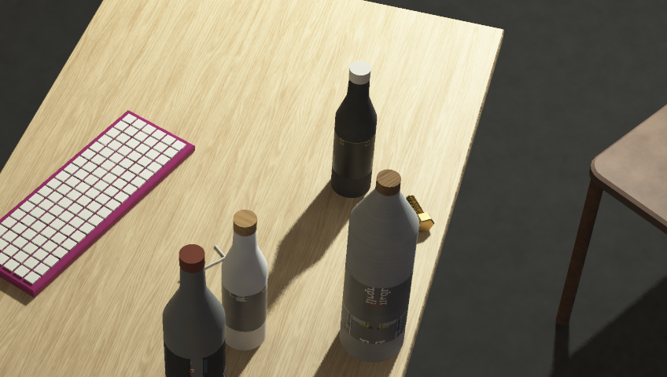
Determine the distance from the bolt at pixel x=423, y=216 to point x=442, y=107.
0.9 ft

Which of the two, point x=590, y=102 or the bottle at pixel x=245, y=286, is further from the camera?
point x=590, y=102

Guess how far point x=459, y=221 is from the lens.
11.0 ft

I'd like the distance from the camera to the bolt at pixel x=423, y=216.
7.1 ft

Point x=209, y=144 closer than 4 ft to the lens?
no

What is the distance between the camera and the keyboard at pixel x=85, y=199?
7.1 ft

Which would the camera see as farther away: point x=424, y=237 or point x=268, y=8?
point x=268, y=8

